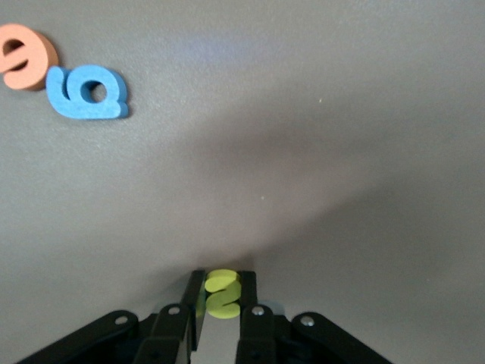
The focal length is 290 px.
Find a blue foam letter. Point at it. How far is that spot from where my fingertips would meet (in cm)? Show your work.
Where the fingertips would meet: at (225, 290), depth ~ 16.4 cm
Blue foam letter: at (68, 87), depth ~ 13.1 cm
Forward = object depth - fingertip depth = 13.1 - 16.4 = -3.3 cm
Right of the fingertips ~ -6.8 cm
Down from the fingertips ~ -10.3 cm
Total distance = sqrt(forward**2 + right**2 + down**2) = sqrt((-3.3)**2 + (-6.8)**2 + (-10.3)**2) = 12.8 cm
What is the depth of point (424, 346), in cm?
17.2
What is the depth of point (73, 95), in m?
0.131
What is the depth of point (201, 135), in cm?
14.5
